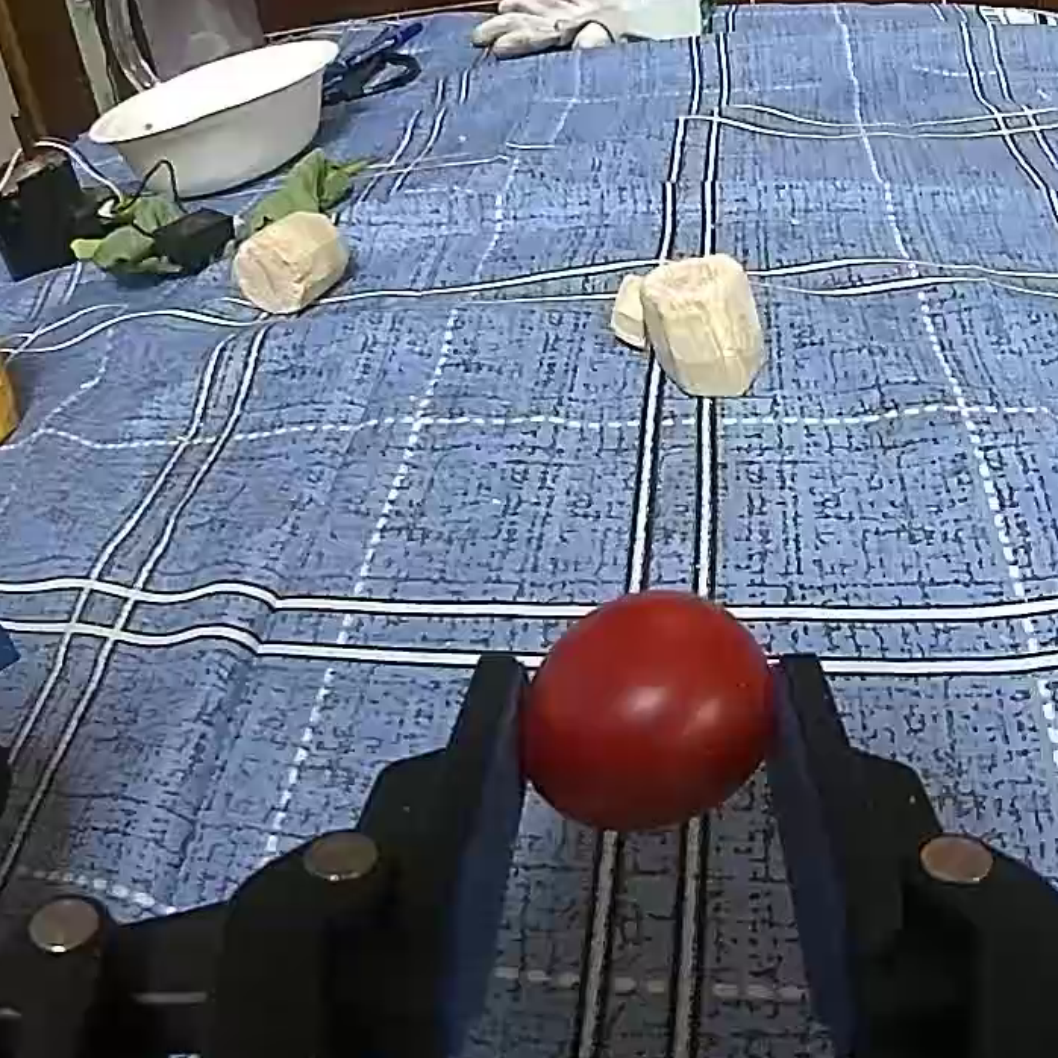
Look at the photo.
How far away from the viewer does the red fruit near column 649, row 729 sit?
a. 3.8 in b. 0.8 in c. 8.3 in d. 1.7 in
a
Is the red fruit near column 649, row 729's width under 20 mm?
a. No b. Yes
a
